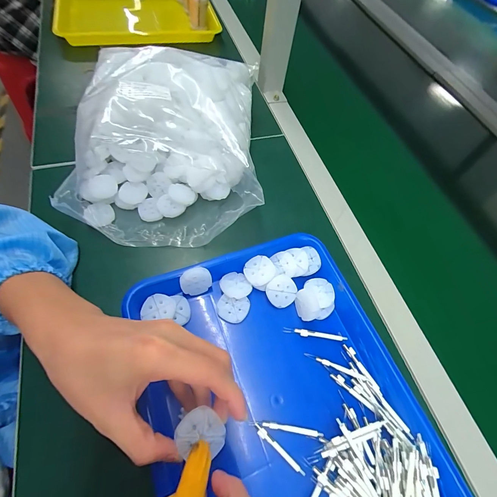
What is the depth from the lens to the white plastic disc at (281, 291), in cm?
32.9
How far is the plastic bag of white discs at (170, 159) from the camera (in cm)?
41.3
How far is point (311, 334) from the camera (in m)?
0.316
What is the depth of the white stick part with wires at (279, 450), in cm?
26.3
